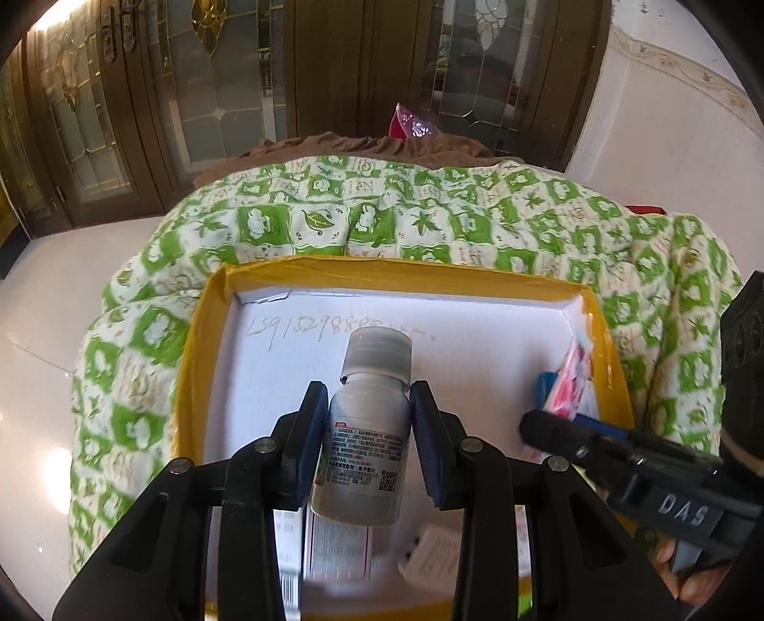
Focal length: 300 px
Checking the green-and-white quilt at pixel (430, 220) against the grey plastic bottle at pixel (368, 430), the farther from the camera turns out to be the green-and-white quilt.
